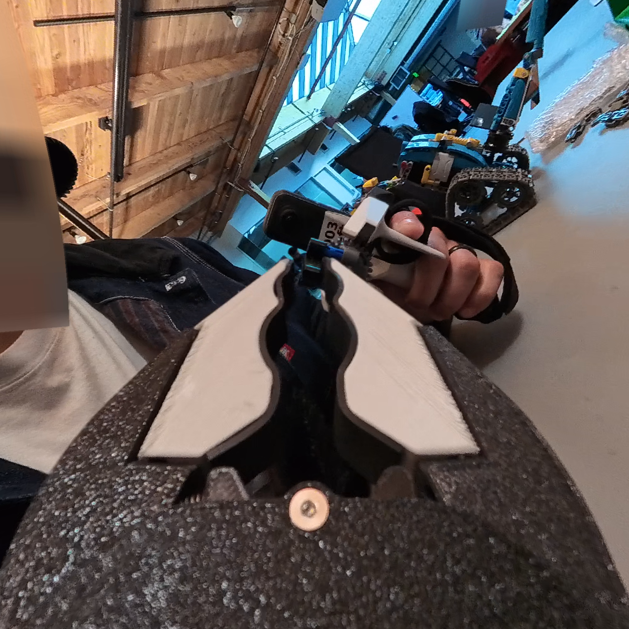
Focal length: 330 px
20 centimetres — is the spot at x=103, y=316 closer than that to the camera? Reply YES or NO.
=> NO
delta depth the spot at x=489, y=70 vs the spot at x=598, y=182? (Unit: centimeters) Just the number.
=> 213
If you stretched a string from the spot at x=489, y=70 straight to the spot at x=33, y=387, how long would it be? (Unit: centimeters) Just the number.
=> 328
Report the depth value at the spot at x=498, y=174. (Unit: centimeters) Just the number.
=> 38
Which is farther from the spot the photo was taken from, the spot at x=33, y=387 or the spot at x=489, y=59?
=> spot at x=489, y=59
